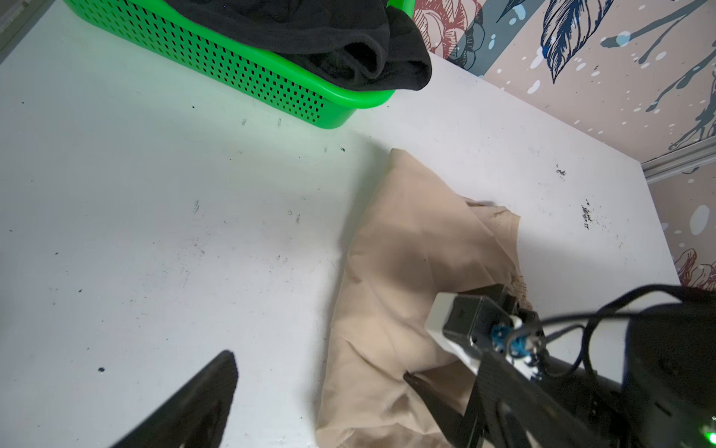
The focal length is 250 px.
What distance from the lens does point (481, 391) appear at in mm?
90

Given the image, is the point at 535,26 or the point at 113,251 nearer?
the point at 113,251

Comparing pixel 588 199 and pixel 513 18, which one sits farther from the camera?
pixel 588 199

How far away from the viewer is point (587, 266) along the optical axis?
444 millimetres

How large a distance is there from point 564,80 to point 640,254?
1.211 feet

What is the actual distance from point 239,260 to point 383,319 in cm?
15.1

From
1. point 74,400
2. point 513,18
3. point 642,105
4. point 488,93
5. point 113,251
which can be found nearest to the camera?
point 74,400

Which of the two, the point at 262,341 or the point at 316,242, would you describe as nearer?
the point at 262,341

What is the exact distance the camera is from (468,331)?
161mm

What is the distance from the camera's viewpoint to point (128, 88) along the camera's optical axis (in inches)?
10.17

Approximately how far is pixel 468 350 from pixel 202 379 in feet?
0.505

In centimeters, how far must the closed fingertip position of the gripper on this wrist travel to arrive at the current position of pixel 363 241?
17.2

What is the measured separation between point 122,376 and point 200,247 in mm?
104

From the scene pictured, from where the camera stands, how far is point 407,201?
0.943 ft

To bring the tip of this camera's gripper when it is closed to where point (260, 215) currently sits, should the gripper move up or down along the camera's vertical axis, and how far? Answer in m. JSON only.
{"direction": "up", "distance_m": 0.053}

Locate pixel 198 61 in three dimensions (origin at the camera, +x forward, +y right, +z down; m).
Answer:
(0.268, -0.169, -0.156)

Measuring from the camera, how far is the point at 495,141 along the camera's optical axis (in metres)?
0.457

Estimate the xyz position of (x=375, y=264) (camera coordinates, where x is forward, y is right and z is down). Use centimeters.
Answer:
(25.9, 1.9, 4.4)

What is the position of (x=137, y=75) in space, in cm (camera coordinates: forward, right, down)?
(26.6, -23.1, -14.1)

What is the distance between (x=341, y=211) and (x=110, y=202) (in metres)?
0.217

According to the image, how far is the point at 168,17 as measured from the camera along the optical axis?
0.640 ft

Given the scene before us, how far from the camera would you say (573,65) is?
0.483m

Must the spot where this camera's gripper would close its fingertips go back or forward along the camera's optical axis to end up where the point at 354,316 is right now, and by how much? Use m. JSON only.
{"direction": "forward", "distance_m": 0.144}

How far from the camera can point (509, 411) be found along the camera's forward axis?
2.99 inches

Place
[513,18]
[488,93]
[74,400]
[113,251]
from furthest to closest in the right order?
1. [488,93]
2. [513,18]
3. [113,251]
4. [74,400]

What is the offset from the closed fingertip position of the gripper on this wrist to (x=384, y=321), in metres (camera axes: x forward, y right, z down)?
(0.148, 0.028, 0.042)

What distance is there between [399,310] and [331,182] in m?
0.158
